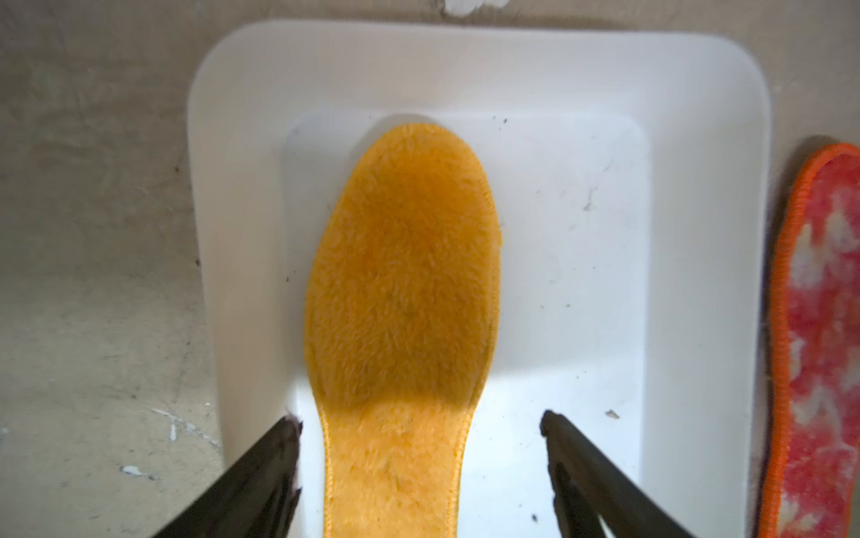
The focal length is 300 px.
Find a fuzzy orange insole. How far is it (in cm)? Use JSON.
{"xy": [400, 279], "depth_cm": 12.0}
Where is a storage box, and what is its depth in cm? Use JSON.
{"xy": [698, 79], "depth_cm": 10.9}
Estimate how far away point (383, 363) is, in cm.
12.1
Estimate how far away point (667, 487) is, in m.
0.14
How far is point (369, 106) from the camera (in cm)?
11.8
